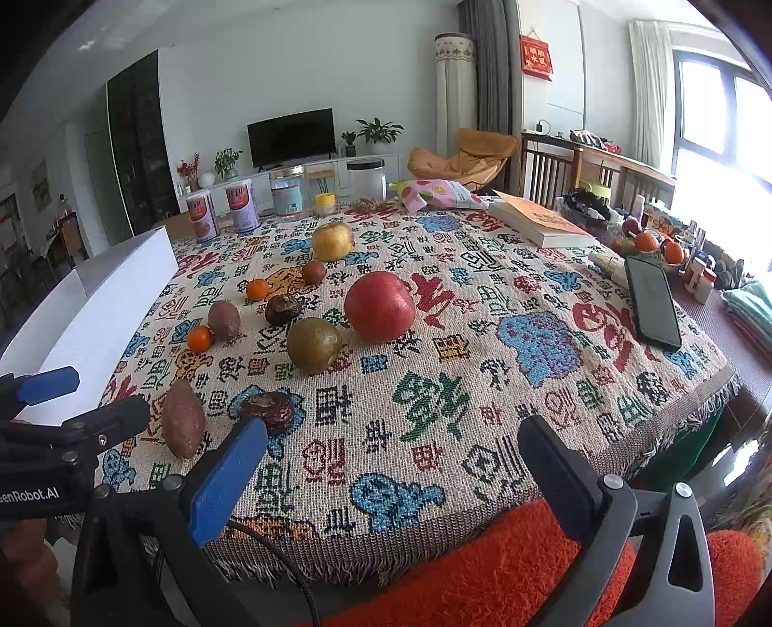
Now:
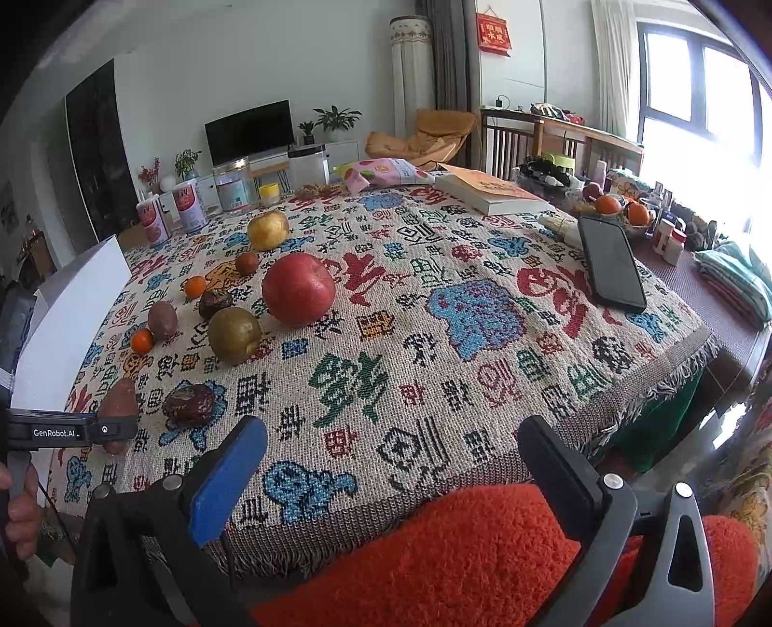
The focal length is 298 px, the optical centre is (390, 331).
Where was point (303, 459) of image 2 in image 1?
[392, 471]
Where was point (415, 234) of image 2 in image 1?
[477, 261]
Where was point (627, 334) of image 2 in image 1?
[664, 371]
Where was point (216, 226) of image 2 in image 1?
[269, 230]
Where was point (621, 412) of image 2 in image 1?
[658, 439]
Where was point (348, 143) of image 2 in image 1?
[390, 156]
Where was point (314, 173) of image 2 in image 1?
[372, 188]
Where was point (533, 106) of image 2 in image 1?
[573, 133]
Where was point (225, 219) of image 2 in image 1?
[278, 223]
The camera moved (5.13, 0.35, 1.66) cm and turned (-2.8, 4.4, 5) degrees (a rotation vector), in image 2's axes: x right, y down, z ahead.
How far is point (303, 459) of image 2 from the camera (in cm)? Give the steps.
In image 1: (392, 471)
Lens distortion: too large to triangulate
Depth by eye ≈ 17.6 cm
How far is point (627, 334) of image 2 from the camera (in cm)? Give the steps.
In image 1: (664, 371)
Lens distortion: too large to triangulate
Depth by eye ≈ 23.2 cm
